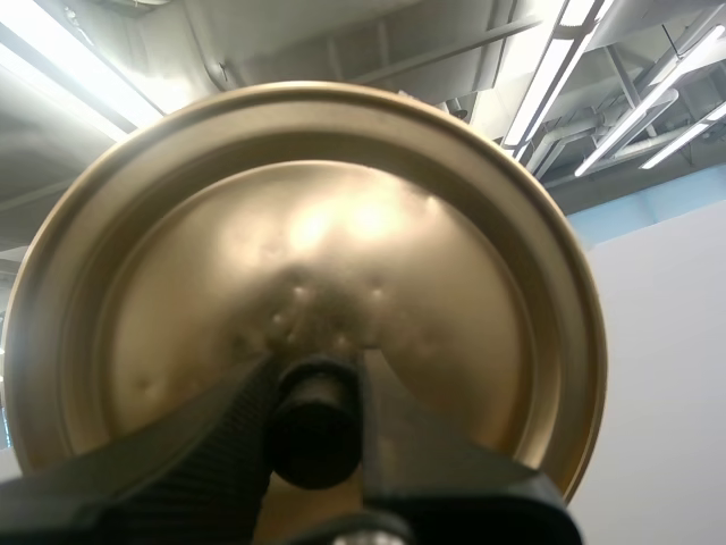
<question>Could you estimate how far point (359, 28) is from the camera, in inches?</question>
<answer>72.4 inches.</answer>
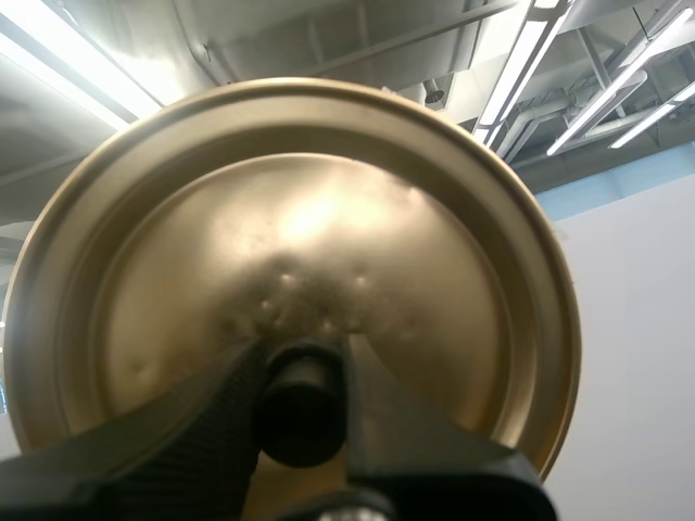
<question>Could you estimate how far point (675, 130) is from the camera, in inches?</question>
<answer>153.8 inches.</answer>
